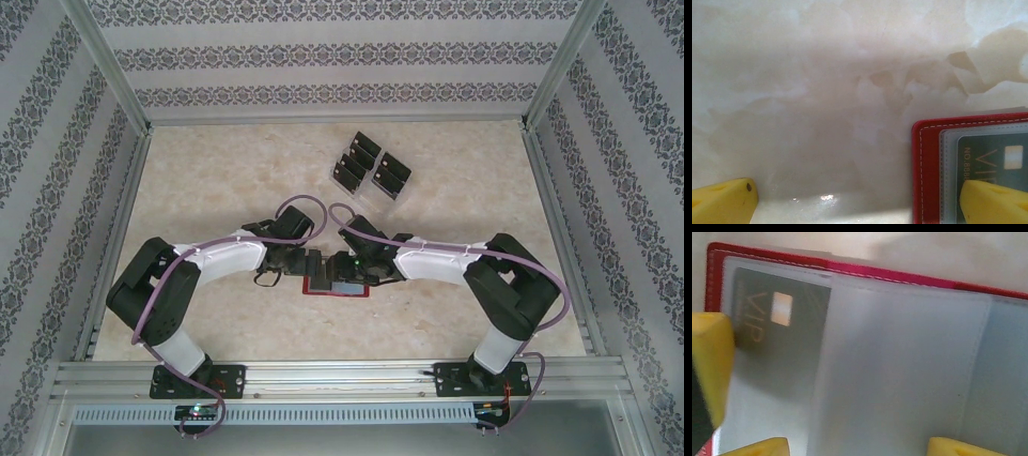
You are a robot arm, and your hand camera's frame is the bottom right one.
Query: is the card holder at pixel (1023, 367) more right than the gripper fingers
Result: yes
